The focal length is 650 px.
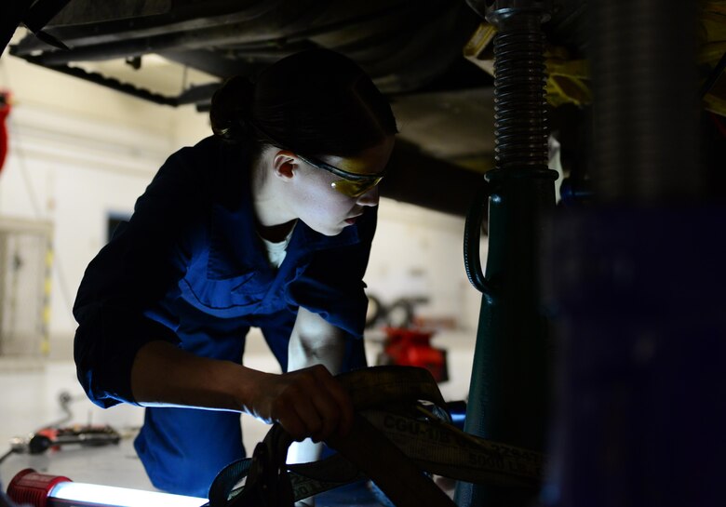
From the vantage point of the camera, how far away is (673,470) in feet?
1.07

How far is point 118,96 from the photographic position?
306 inches

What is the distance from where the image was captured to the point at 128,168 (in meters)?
7.84

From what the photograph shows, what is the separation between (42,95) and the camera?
689cm

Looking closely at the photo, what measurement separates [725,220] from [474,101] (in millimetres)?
1919

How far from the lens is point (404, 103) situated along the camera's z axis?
2.22m

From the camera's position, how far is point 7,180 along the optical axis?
22.5 ft

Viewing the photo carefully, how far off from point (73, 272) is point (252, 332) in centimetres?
223

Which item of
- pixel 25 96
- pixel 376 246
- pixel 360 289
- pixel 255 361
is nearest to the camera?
pixel 360 289

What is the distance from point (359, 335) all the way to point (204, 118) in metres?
6.94

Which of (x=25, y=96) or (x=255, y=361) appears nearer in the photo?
(x=255, y=361)

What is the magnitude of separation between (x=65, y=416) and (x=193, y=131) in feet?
19.0

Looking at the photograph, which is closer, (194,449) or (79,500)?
(79,500)

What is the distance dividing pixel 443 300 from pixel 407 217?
1.72 metres

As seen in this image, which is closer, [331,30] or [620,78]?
[620,78]

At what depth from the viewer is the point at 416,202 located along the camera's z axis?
97.4 inches

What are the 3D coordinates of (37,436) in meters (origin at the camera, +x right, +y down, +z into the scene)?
(-0.94, 0.53, 1.90)

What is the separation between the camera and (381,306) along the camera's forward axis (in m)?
7.66

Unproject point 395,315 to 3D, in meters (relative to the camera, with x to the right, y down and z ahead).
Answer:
(0.45, 0.88, 9.23)

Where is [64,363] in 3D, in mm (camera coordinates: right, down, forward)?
(-2889, 1064, 6328)

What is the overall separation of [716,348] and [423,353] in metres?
3.13

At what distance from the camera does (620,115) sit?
0.37 m

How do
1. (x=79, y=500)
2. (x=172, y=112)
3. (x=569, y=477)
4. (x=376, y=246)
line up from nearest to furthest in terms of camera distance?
(x=569, y=477) → (x=79, y=500) → (x=172, y=112) → (x=376, y=246)
